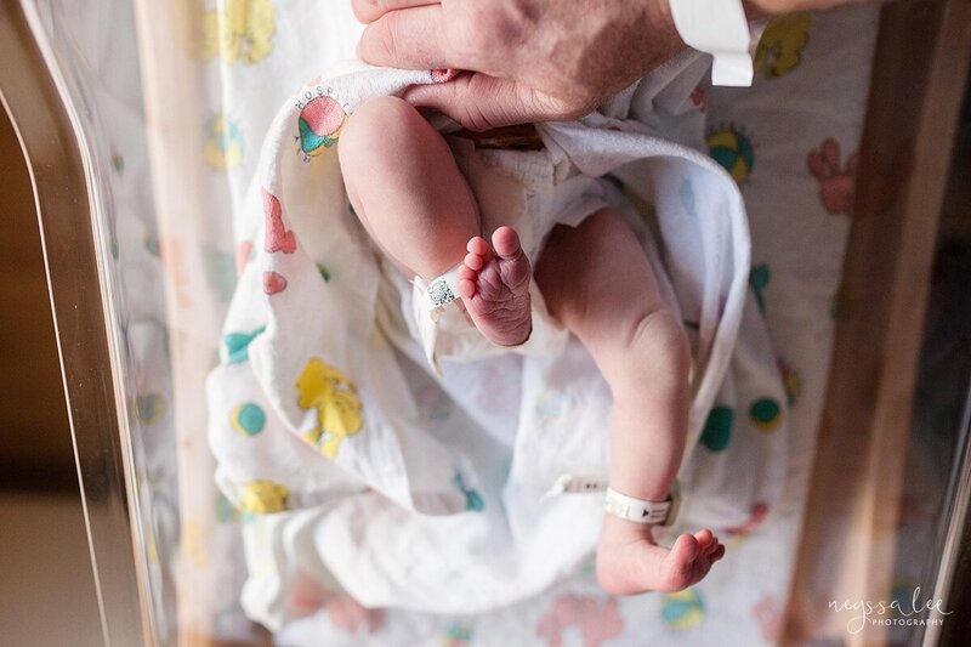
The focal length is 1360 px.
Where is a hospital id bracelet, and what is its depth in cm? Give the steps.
Pixel: (640, 509)
Endpoints: (605, 503), (674, 515)
Size in pixels = sqrt((674 - 605)^2 + (515 - 503)^2) = 70 px
Real size ≈ 4.0 cm
Depth = focal length * real size / size in pixels = 1360 * 4.0 / 70 = 77.7 cm
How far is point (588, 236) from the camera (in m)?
0.77
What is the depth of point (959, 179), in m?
0.79
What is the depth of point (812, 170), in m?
0.82
